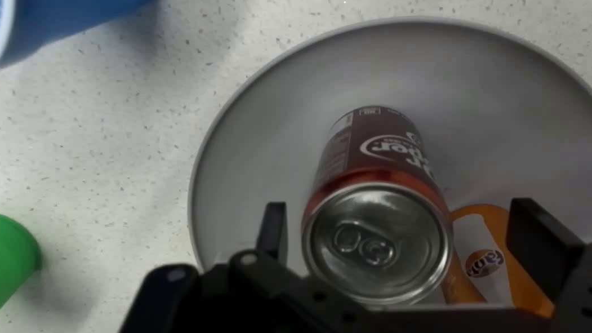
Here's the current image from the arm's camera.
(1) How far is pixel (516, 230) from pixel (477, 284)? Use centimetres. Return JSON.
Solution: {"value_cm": 5.0}
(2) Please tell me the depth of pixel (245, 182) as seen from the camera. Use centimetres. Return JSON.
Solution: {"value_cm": 26.1}
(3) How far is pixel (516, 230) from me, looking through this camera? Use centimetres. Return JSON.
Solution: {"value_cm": 15.0}
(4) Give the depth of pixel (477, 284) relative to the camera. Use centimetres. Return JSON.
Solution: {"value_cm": 18.8}
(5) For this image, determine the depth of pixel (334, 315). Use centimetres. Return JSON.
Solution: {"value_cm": 8.3}
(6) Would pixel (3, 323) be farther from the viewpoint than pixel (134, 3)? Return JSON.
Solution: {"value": true}
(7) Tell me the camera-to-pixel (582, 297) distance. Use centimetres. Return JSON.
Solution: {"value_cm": 8.3}
